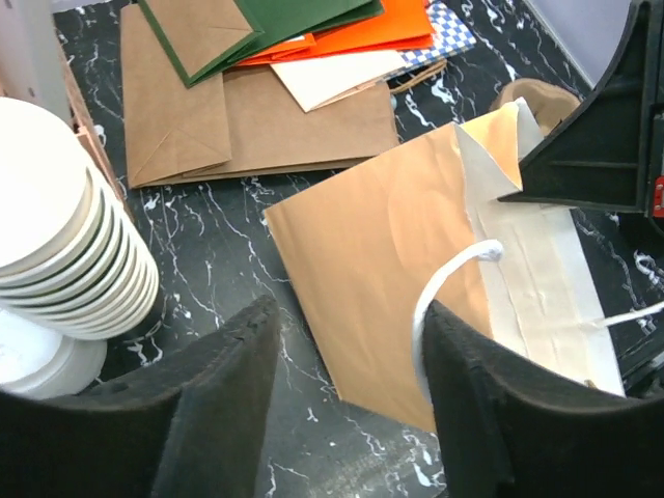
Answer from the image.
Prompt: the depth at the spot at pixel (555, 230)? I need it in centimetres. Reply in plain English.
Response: The distance between the lens and the spot at pixel (555, 230) is 26 cm.

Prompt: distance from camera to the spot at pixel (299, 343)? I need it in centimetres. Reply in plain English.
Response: In this image, the depth of the spot at pixel (299, 343) is roughly 48 cm.

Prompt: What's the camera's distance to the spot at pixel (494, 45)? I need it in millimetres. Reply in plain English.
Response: The spot at pixel (494, 45) lies at roughly 665 mm from the camera.

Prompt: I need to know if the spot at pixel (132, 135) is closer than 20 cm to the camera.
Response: No

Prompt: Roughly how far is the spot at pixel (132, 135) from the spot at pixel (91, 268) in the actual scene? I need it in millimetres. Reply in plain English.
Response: The spot at pixel (91, 268) lies at a distance from the spot at pixel (132, 135) of about 303 mm.

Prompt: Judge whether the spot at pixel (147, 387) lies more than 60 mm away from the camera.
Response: Yes

